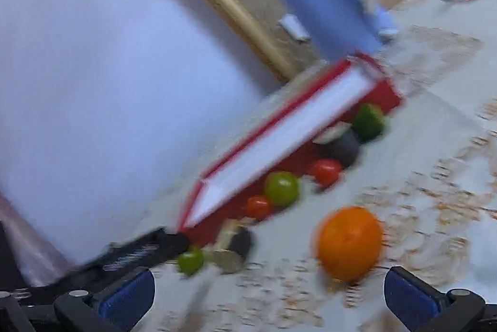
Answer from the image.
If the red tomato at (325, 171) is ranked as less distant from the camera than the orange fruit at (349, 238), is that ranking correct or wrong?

Wrong.

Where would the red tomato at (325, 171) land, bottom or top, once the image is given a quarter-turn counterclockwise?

Top.

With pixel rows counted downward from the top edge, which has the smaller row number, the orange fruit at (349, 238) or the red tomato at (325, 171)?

The red tomato.

